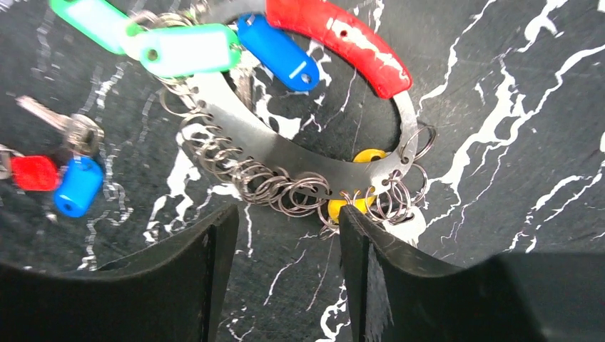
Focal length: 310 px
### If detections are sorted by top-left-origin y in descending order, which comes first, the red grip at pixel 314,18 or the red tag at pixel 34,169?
The red tag.

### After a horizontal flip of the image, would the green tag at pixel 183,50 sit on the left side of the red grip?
No.

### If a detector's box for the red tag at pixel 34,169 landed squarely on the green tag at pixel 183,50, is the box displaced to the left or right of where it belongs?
Right.

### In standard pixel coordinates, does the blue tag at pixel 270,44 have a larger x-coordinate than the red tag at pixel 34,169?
Yes.

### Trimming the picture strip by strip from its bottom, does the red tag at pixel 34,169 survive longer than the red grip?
No.

